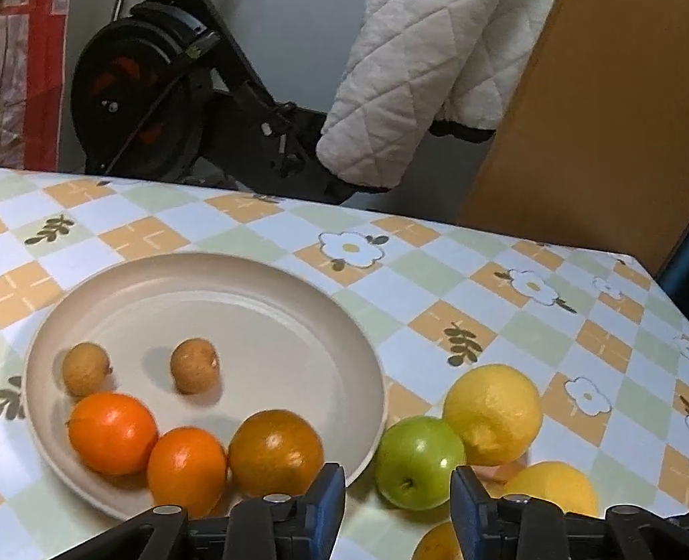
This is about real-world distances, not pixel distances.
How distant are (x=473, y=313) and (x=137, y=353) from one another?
0.850 feet

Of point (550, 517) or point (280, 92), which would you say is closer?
point (550, 517)

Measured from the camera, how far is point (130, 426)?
0.20m

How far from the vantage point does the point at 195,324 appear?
300mm

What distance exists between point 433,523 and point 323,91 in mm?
1254

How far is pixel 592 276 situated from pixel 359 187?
1.520 ft

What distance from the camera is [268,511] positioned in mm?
96

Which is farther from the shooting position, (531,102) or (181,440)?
(531,102)

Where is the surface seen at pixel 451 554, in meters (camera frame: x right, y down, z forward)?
(0.043, 0.112, 0.181)

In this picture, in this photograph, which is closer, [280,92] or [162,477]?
[162,477]

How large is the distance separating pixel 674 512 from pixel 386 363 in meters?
0.23

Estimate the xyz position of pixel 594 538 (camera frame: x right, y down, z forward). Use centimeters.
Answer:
(5.2, 5.2, 8.4)

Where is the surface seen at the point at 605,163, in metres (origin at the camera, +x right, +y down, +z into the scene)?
(0.350, -0.173, 0.610)

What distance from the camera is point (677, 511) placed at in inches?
10.44

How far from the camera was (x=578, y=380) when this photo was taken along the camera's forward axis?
359 millimetres

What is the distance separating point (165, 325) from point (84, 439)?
4.29 inches

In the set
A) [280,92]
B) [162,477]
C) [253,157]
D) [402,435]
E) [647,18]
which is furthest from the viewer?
[280,92]

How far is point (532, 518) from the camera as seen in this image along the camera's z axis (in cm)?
8.9

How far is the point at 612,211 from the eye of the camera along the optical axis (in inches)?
25.15

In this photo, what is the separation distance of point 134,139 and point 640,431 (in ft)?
4.14

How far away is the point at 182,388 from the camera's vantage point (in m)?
0.25

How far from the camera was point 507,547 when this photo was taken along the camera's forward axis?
9.2 cm

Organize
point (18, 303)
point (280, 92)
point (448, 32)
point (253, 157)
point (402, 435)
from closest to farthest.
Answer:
point (402, 435), point (18, 303), point (448, 32), point (253, 157), point (280, 92)
